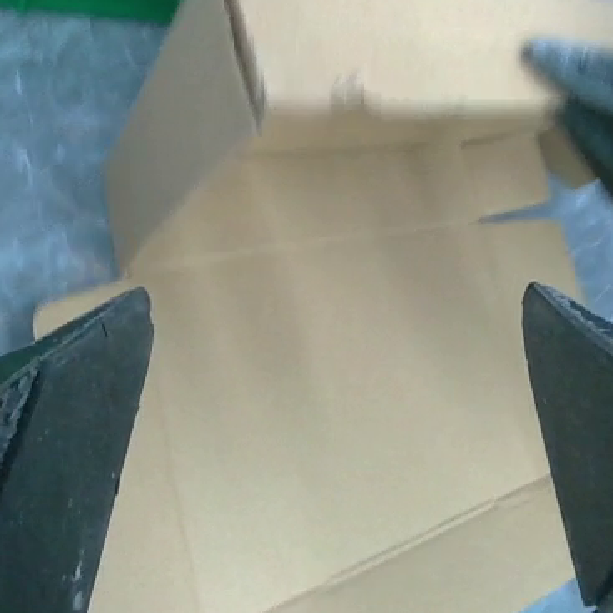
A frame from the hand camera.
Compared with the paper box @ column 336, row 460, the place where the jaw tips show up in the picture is higher.
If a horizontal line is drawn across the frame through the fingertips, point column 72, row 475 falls below it.
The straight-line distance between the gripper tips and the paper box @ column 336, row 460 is 25.0 centimetres.
